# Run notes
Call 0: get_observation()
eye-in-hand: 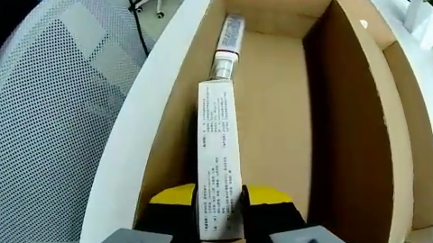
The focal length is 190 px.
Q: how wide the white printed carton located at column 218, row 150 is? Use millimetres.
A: 27 mm
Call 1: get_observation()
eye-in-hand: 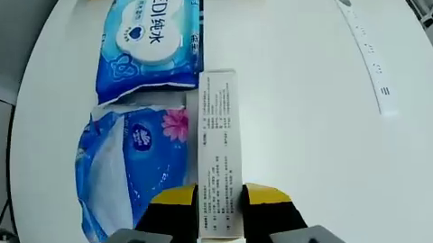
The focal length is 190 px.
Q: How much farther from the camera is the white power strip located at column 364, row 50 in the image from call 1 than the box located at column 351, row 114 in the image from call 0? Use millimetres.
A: 109 mm
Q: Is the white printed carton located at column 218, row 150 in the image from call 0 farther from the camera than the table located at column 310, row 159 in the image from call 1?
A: no
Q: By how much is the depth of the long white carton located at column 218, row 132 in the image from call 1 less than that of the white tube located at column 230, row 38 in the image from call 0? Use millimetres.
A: 99 mm
